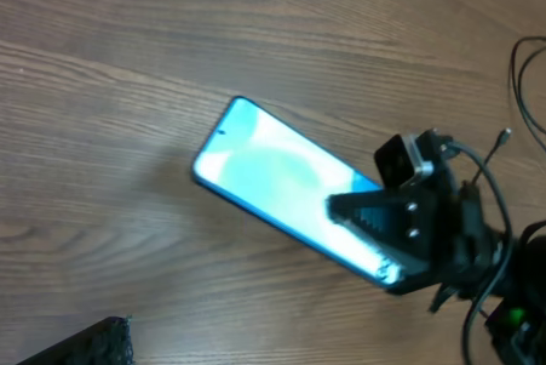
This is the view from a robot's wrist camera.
Question: Do we move right or left to line up with the phone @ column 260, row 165? Tell me briefly.
Answer: The phone is positioned to the gripper's left.

Question: Please estimate how far the phone lies ahead of the gripper tips along its pointing axis. Give it in cm. Use a full sentence.
Answer: In the pointing direction, the distance still to close between the jaws and the phone is 16.5 cm.

